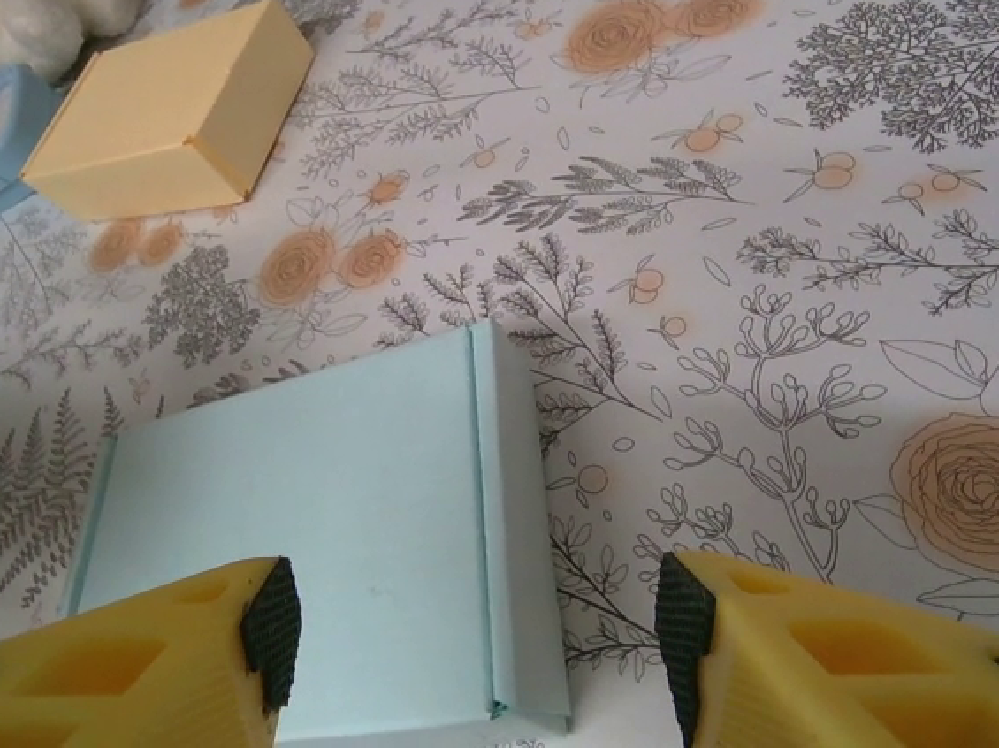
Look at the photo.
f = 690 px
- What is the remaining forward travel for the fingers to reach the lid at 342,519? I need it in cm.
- 7.8 cm
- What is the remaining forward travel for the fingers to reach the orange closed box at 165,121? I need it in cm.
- 28.5 cm
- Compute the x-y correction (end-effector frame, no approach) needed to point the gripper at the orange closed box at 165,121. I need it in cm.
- Left 15.1 cm / up 1.8 cm
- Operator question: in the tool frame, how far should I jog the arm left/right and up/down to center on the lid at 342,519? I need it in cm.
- Left 3.5 cm / down 5.6 cm
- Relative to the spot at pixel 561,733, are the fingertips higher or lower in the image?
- Higher
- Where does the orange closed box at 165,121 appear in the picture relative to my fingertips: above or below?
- Above
